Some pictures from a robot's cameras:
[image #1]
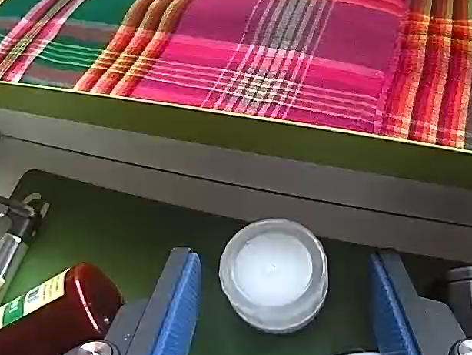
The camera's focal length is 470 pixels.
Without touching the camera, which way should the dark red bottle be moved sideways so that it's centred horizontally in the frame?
right
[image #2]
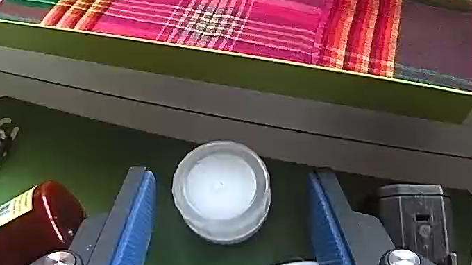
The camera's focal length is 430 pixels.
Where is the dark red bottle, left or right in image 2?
left
